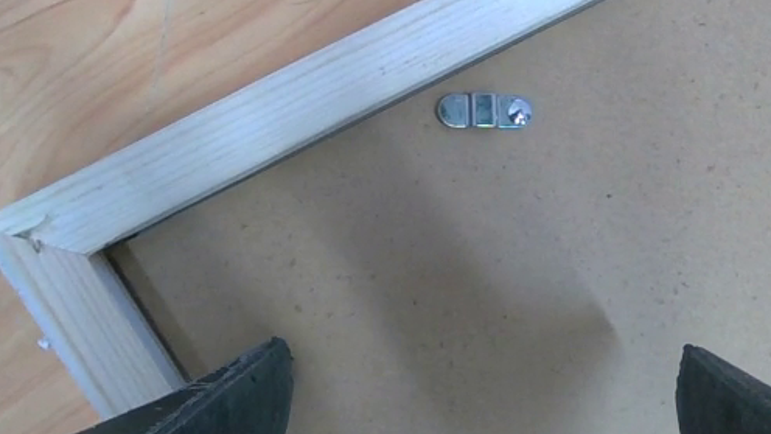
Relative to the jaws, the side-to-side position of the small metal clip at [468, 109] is 0.3 centimetres to the left.
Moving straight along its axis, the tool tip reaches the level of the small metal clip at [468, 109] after 5.4 centimetres.
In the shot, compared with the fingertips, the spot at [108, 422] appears lower.
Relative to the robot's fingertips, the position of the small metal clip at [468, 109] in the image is higher.
